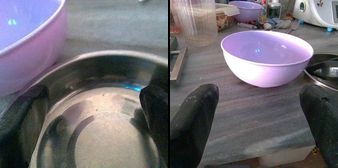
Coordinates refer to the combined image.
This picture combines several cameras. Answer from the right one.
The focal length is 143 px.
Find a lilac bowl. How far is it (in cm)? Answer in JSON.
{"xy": [267, 56], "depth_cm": 27.4}
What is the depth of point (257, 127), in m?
0.166
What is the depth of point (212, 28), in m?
0.362
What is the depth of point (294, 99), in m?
0.209
